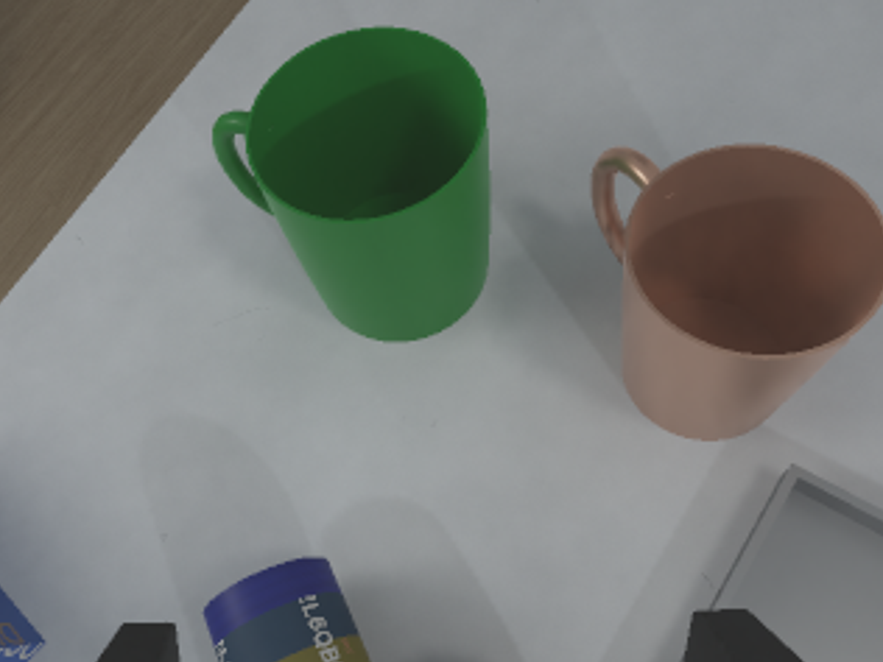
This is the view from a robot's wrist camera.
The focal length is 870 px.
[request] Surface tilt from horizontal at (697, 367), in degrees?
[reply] 86
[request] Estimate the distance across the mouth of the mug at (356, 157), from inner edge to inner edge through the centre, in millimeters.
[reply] 91
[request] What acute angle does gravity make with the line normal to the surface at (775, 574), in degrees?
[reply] 0
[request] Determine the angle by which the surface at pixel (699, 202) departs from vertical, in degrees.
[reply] 4
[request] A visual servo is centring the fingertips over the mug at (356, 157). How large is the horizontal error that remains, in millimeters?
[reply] 213
